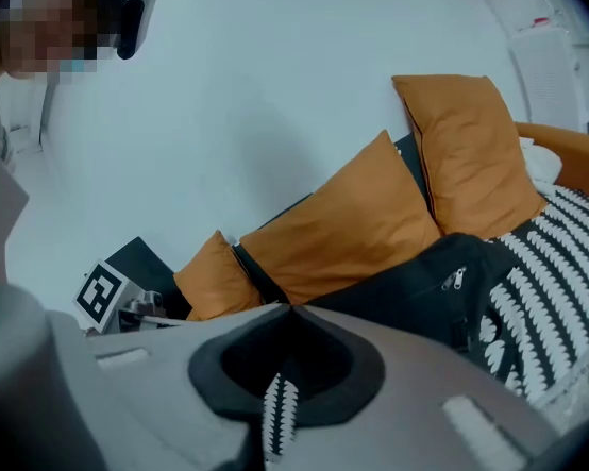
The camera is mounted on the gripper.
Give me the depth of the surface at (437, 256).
22.5 cm from the camera.
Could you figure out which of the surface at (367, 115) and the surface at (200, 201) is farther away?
My answer is the surface at (200, 201).
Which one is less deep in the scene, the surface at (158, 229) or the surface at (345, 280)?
The surface at (345, 280) is nearer.
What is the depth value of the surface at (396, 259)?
The surface at (396, 259) sits about 34.7 cm away.
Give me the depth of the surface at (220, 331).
About 7.1 cm.
